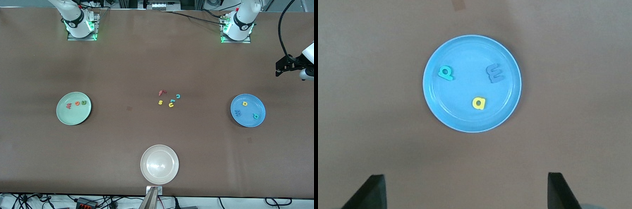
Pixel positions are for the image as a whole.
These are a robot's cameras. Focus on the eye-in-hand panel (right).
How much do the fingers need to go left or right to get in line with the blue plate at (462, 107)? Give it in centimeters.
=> 3.9 centimeters to the left
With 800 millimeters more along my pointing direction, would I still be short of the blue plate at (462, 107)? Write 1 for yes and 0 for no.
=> 0
